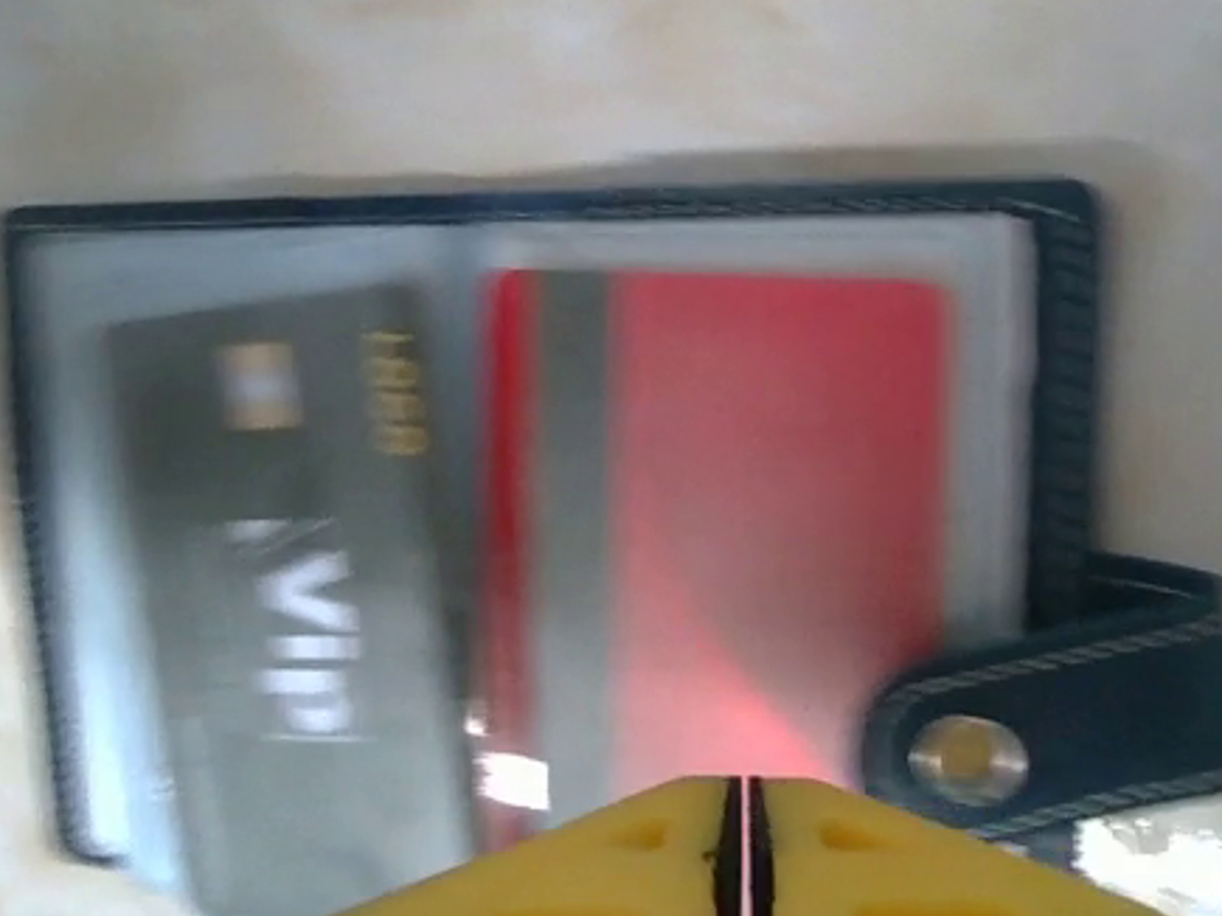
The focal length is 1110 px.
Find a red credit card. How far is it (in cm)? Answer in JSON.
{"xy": [720, 445], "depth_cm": 12.5}
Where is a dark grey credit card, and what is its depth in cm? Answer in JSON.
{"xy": [271, 417], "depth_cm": 14.3}
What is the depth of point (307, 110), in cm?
15.0
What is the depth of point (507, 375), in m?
0.132
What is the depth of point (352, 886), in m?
0.150
